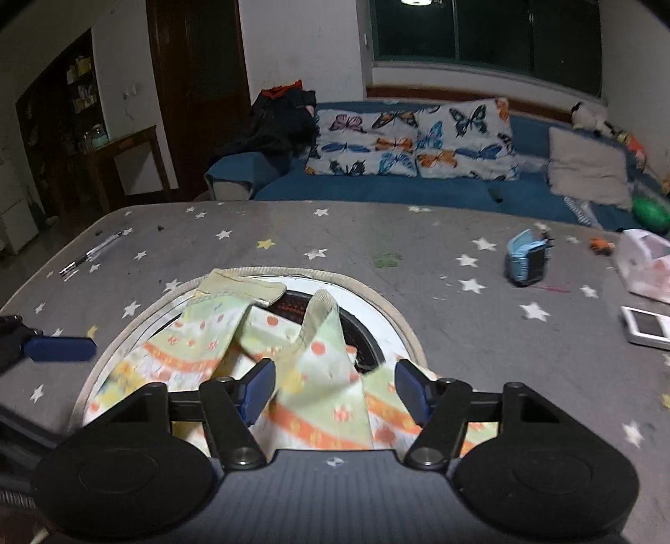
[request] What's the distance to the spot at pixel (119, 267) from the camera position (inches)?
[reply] 15.4
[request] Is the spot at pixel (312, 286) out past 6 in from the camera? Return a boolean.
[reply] true
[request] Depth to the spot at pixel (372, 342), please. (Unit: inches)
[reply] 10.1
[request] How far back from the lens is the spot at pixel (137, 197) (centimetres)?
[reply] 258.2
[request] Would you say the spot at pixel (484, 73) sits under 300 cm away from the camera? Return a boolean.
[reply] true
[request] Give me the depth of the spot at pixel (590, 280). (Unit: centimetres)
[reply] 28.6
